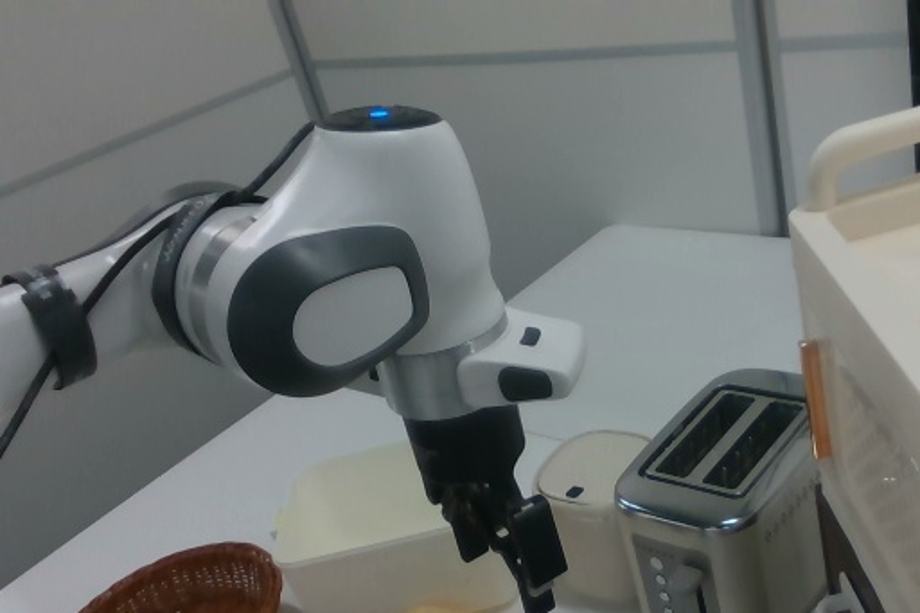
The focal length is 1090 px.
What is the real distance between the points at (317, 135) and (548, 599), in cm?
33.6
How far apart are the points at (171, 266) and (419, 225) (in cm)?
14.0
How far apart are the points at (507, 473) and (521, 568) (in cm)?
6.6
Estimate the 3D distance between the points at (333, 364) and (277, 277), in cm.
5.4
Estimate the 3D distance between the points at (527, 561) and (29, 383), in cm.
30.7
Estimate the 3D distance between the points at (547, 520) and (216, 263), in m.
0.257
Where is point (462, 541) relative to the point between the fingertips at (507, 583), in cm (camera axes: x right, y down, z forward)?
-3.5, -2.8, 1.9
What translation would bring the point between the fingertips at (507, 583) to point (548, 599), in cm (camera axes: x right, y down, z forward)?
3.1, 0.4, -5.0
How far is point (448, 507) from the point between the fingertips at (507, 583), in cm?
7.2
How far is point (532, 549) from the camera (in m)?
0.699
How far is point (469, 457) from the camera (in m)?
0.691
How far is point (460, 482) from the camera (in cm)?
70.1
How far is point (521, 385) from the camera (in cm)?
65.8
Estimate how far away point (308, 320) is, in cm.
56.1
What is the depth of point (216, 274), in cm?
56.9
